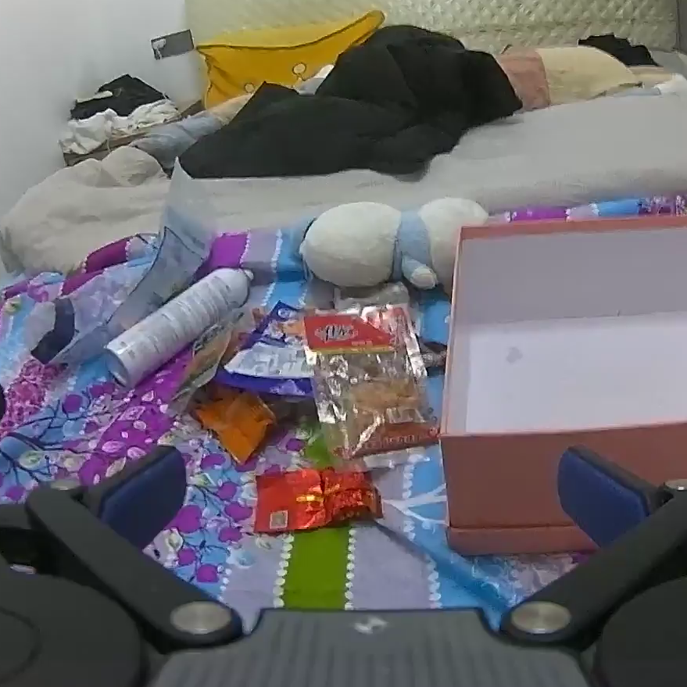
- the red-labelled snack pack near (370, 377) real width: 104 mm
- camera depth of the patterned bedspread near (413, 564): 388 mm
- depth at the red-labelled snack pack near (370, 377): 529 mm
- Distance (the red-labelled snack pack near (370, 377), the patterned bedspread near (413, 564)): 189 mm
